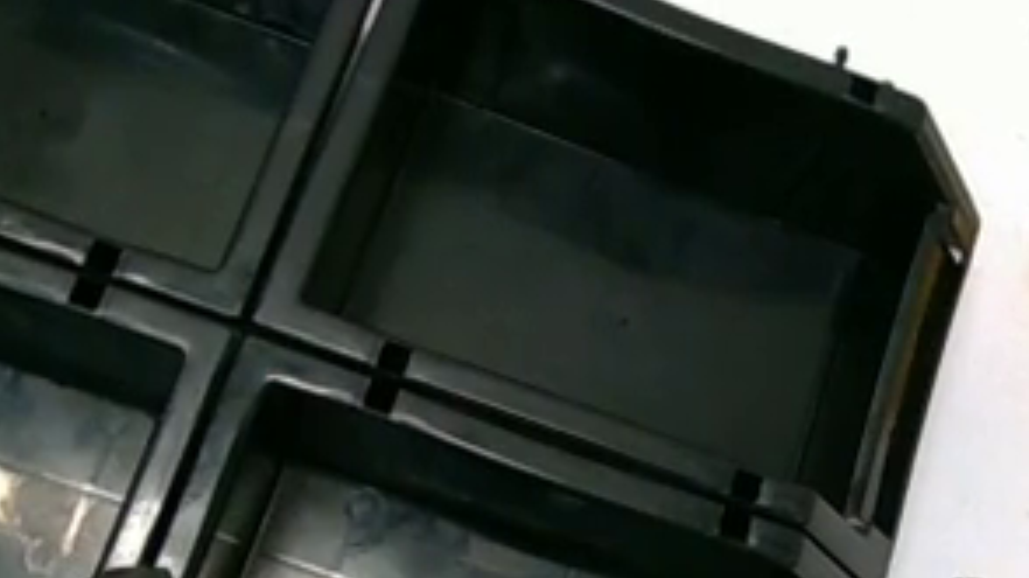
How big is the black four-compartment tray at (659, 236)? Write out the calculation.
Real size ~ 18.2 cm
Edges: (340, 105), (935, 360)
Size in pixels = sqrt((935 - 340)**2 + (360 - 105)**2) = 647 px
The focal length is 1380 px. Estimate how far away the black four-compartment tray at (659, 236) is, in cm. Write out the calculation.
Distance = focal length * real size / size in pixels = 1380 * 18.2 / 647 = 38.8 cm
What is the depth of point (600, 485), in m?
0.325
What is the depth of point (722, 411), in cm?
41.6
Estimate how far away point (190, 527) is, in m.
0.309
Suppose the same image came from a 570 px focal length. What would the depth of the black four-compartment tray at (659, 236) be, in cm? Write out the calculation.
Distance = focal length * real size / size in pixels = 570 * 18.2 / 647 = 16.0 cm
